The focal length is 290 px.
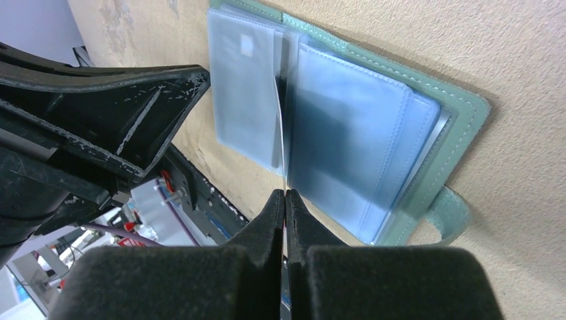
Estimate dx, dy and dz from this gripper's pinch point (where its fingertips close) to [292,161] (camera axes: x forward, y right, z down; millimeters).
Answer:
(29, 4, -18)

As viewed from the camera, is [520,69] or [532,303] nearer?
[520,69]

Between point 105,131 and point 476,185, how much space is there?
7.73 inches

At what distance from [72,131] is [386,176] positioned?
0.165 metres

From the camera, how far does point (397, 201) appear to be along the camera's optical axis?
0.135 metres

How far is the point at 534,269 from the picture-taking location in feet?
0.363

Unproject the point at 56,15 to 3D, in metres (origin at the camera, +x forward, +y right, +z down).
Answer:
(0.480, -0.389, -0.251)

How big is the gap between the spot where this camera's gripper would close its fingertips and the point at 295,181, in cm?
3.7

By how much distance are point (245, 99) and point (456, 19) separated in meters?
0.119

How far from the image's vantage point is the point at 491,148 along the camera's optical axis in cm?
10.2

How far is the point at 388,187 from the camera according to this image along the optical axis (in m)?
0.134

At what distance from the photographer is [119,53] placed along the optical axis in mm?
361

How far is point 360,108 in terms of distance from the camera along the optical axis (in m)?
0.126

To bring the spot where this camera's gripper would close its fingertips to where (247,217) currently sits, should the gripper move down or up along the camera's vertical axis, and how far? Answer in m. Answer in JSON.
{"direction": "down", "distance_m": 0.038}

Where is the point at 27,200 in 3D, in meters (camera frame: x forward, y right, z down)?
(0.159, -0.146, 0.020)

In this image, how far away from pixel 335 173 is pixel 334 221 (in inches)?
1.87

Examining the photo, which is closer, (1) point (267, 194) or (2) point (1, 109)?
(2) point (1, 109)

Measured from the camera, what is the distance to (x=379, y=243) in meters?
0.158

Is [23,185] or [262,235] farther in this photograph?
[23,185]

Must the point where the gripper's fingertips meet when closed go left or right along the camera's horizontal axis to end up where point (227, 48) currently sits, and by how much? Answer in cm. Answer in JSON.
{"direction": "left", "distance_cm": 3.4}

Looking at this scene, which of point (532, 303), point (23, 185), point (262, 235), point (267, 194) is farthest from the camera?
point (267, 194)

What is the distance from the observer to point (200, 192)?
360 millimetres

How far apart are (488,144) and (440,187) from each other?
2.5cm

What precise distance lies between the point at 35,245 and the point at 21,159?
3.214ft

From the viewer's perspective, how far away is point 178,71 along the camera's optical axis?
0.183 metres

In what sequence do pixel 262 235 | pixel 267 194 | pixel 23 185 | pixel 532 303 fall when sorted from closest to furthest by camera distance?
pixel 262 235 → pixel 532 303 → pixel 23 185 → pixel 267 194

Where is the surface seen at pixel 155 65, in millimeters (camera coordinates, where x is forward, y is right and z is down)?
(292, -135, -101)
